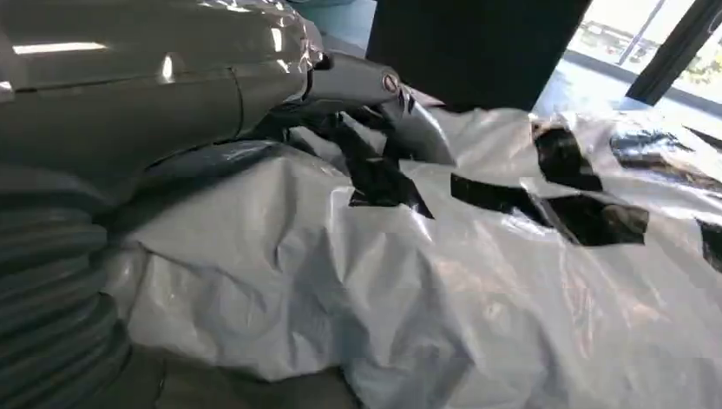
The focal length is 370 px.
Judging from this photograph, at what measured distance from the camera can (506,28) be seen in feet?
0.816

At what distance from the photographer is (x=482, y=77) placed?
10.78 inches

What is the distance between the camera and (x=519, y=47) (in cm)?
25.1

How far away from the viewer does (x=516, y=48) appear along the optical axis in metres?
0.252

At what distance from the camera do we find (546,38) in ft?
0.788

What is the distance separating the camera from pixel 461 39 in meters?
0.268

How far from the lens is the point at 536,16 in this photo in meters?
0.236

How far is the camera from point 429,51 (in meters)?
0.284
